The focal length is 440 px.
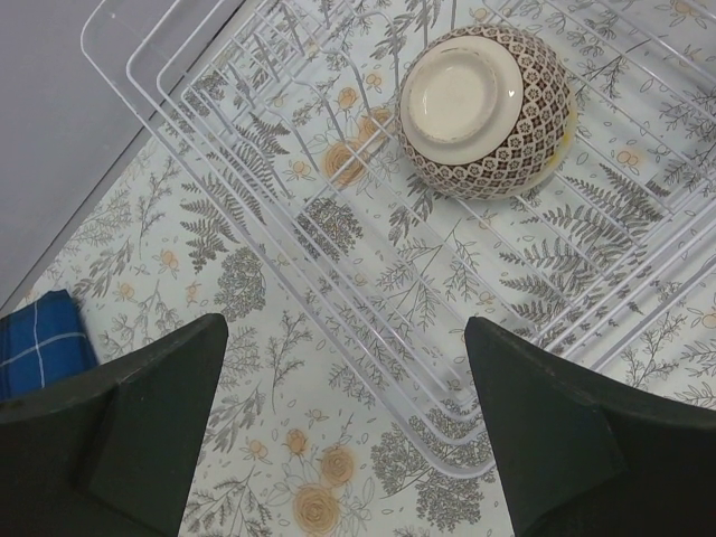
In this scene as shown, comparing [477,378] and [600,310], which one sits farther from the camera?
[600,310]

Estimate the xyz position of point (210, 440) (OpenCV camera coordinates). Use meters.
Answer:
(-0.121, 0.146, 0.380)

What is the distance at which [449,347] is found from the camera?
1.103 ft

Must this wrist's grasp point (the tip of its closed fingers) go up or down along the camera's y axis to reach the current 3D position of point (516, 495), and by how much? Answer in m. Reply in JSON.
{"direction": "down", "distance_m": 0.036}

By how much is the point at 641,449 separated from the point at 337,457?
32.1 cm

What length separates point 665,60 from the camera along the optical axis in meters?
0.311

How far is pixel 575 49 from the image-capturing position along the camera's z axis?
1.082 feet

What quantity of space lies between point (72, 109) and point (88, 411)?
0.429 meters

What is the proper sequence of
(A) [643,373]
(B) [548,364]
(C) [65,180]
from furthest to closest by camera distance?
(C) [65,180]
(A) [643,373]
(B) [548,364]

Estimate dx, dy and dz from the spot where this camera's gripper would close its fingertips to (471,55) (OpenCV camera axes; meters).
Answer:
(0.070, -0.140, 0.095)

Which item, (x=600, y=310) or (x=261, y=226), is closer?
(x=600, y=310)

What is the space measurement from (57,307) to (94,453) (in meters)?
0.426

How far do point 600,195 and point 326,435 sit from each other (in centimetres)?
27.9

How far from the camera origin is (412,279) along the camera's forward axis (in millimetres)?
350

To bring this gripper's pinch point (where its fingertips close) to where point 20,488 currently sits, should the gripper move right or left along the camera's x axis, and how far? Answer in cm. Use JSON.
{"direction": "left", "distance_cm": 4.3}

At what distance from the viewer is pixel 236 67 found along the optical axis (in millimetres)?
418

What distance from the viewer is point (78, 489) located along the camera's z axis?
0.229 feet

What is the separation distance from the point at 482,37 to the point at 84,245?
16.57 inches

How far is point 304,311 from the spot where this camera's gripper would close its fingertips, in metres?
0.226

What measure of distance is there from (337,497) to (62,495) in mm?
321

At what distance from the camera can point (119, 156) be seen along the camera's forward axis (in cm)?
47.1

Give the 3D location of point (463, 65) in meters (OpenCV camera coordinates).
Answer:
(0.066, -0.119, 0.250)

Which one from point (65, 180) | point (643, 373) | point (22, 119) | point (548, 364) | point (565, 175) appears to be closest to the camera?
point (548, 364)

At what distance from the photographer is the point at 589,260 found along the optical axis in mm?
309

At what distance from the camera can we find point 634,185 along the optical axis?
0.309 meters

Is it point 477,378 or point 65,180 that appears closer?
point 477,378

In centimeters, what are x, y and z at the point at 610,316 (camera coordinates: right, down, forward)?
(18.1, 3.0, 30.2)
